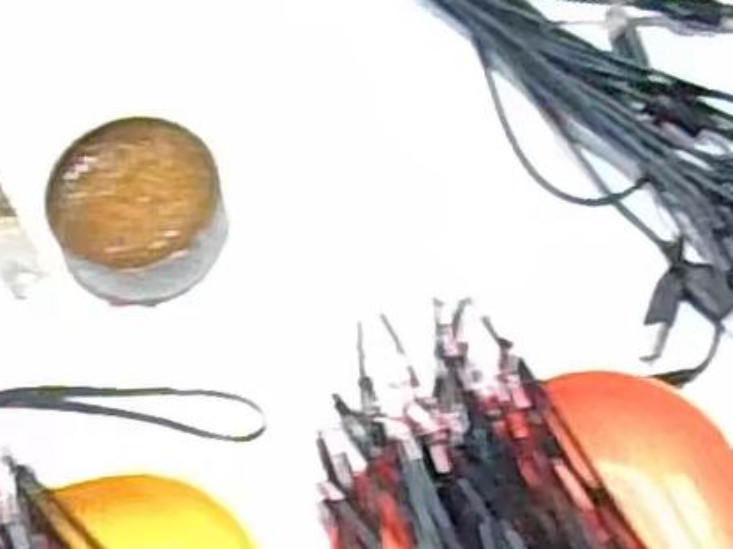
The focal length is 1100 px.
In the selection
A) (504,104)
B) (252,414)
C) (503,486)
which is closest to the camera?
(503,486)

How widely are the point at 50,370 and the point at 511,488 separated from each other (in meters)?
0.170

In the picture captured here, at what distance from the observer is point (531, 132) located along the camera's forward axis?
42.7 cm

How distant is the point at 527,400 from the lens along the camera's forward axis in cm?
34.7

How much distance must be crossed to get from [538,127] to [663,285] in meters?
0.081

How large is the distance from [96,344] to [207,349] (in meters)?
0.040

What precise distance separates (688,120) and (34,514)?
27.4 cm

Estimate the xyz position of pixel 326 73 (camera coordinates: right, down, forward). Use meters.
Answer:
(-0.016, -0.082, 0.446)

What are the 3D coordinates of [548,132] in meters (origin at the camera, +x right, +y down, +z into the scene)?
(0.071, -0.055, 0.426)

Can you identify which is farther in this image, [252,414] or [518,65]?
[518,65]

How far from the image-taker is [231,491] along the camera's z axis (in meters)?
0.371

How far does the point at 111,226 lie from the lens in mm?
397

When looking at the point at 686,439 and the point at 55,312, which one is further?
the point at 55,312

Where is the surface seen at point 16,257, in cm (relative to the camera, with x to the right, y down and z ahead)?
(-13.0, -0.6, 41.3)

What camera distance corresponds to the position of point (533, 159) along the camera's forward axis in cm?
42.2

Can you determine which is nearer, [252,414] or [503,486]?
[503,486]

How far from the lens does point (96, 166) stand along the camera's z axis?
15.95 inches

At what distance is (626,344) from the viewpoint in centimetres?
39.2

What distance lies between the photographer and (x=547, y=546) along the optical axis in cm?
33.3

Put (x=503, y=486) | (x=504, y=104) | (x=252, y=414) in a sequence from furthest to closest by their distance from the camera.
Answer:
(x=504, y=104) → (x=252, y=414) → (x=503, y=486)

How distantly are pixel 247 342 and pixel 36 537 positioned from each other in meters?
0.099

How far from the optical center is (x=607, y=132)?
1.384ft

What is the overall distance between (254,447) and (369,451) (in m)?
0.055
